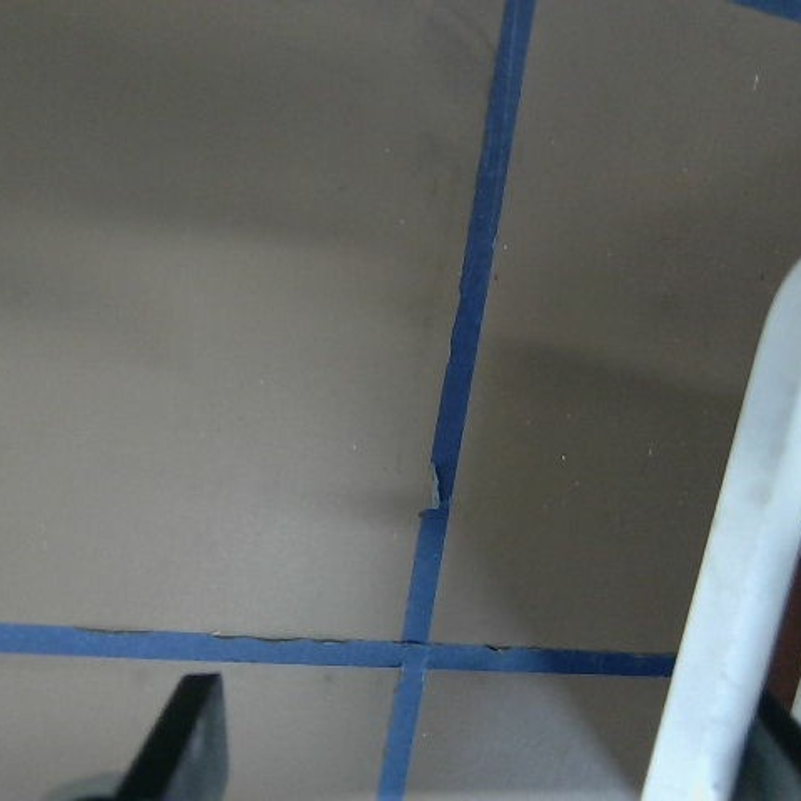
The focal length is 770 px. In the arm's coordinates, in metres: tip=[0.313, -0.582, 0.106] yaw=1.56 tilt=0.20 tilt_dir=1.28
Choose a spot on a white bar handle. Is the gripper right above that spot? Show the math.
White bar handle: at (770, 503)
Where the gripper would land: (372, 527)
Error right in the image: about 0.048 m
Error up in the image: about 0.044 m
Image right, in the arm's axes = (cos(yaw), sin(yaw)) = (cos(1.56), sin(1.56)) = (0.011, 1.000)
Image up, in the arm's axes = (-sin(yaw), cos(yaw)) = (-1.000, 0.011)
Move = error right * image right + error up * image up = 0.048 * (0.011, 1.000) + 0.044 * (-1.000, 0.011) = (-0.043, 0.048) m
Target = tip + move = (0.313, -0.582) + (-0.043, 0.048) = (0.270, -0.534) m
Length of the move = sqrt((-0.043)^2 + 0.048^2) = 0.064 m
Lined up (within 0.02 m)? 0.064 >= 0.02, so no
